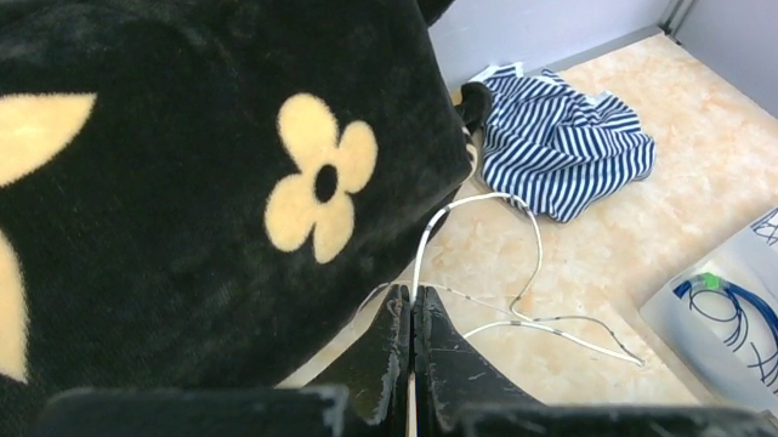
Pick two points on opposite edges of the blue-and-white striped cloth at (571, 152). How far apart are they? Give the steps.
Real span ≈ 19.2 cm
Endpoints: (488, 122), (641, 178)
Span in the image = √((641 - 488)² + (178 - 122)²) = 163 px
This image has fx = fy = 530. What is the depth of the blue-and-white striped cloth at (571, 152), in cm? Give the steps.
Depth = focal length · real span / span in the image = 530 · 19.2 / 163 = 62.4 cm
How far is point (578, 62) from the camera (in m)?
0.794
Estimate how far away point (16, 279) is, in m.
0.222
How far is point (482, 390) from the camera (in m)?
0.079
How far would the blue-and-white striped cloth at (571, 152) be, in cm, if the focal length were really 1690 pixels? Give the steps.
Depth = focal length · real span / span in the image = 1690 · 19.2 / 163 = 199.1 cm
